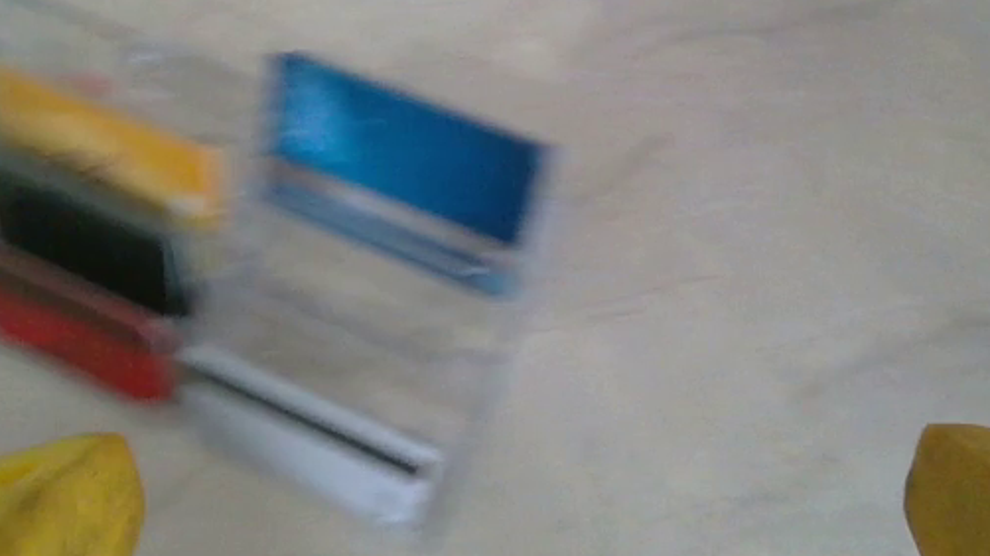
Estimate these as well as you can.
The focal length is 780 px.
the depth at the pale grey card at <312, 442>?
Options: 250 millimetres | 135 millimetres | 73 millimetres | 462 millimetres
250 millimetres
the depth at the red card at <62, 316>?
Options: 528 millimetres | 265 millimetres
265 millimetres
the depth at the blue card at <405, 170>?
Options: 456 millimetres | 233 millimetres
233 millimetres
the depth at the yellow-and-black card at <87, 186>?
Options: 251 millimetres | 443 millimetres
251 millimetres
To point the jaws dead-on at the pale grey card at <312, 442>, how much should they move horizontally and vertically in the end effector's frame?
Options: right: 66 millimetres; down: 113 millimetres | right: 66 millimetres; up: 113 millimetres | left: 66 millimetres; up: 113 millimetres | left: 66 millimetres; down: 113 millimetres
left: 66 millimetres; down: 113 millimetres
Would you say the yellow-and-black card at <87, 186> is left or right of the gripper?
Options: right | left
left
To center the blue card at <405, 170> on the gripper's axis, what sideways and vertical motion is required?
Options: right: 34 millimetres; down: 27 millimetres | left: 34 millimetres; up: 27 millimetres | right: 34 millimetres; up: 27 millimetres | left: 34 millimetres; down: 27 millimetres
left: 34 millimetres; down: 27 millimetres
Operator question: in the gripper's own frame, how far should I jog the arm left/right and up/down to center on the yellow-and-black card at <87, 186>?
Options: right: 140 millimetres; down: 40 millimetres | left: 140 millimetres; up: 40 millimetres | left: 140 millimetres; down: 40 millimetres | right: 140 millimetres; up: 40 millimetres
left: 140 millimetres; down: 40 millimetres
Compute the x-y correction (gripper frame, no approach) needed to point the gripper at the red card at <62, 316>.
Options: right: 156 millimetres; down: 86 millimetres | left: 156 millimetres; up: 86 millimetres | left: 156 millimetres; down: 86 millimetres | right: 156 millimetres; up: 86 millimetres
left: 156 millimetres; down: 86 millimetres
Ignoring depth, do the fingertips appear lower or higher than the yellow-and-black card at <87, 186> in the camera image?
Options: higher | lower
lower
